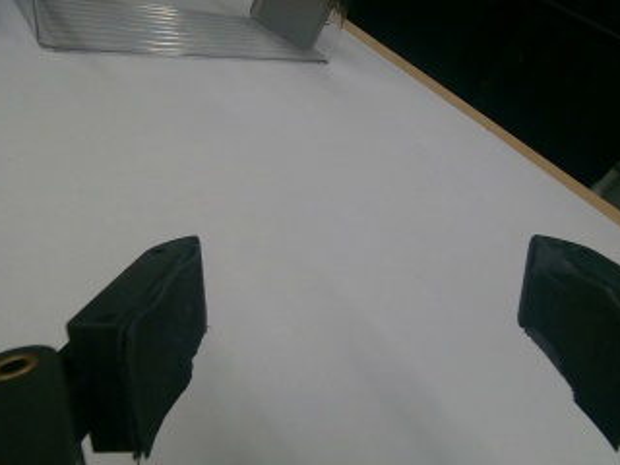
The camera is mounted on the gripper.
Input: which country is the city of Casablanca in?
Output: Morocco
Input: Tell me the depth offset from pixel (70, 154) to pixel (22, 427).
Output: About -16.6 centimeters.
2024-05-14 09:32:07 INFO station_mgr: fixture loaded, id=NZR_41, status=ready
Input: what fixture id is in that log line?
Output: The fixture id is NZR_41.
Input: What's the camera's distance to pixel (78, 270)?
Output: It's about 17.0 centimeters away.
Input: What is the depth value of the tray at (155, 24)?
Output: The tray at (155, 24) sits about 35.8 centimeters away.
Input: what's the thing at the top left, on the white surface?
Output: A clear, ribbed plastic tray
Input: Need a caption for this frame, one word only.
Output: Workspace
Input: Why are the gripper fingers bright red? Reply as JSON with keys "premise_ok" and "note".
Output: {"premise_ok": false, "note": "The gripper fingers are black or very dark, not bright red."}
